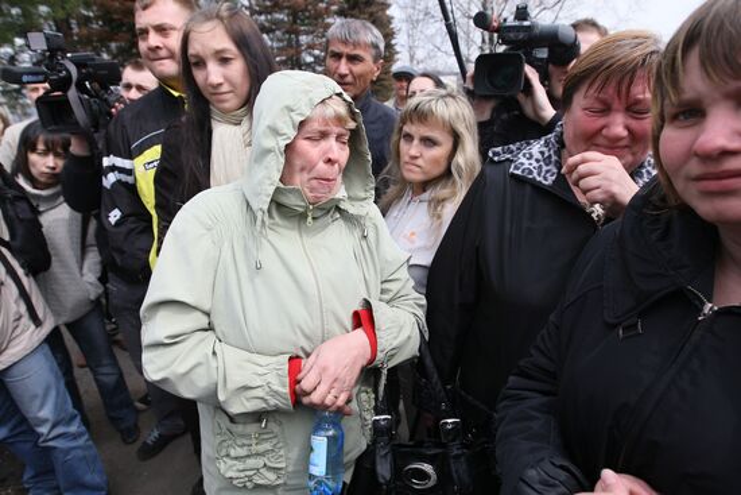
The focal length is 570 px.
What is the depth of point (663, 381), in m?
0.61
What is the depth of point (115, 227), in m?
1.36
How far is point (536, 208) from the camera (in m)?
0.94
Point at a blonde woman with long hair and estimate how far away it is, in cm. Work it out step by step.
Position in the image: (429, 173)
Edges: (415, 289), (442, 89)
Size in pixels = √((442 - 415)² + (289 - 89)²) = 202 px
Actual size ≈ 49.1 cm
Distance = focal length · actual size / size in pixels = 570 · 49.1 / 202 = 138.5 cm
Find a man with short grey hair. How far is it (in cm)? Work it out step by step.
Position in the image: (359, 77)
Edges: (345, 19), (384, 166)
Size in pixels = √((384 - 345)² + (166 - 19)²) = 152 px
Actual size ≈ 47.5 cm
Distance = focal length · actual size / size in pixels = 570 · 47.5 / 152 = 178.1 cm
